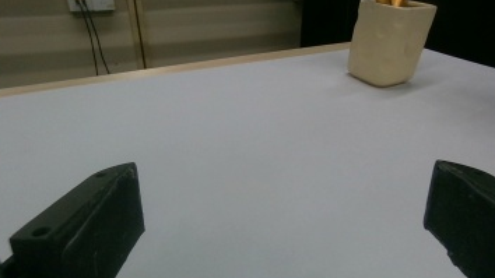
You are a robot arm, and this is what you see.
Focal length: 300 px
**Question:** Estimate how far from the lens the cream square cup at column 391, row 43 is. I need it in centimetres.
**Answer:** Estimated at 40.4 centimetres.

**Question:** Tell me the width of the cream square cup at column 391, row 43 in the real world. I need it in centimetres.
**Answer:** Around 9.9 centimetres across.

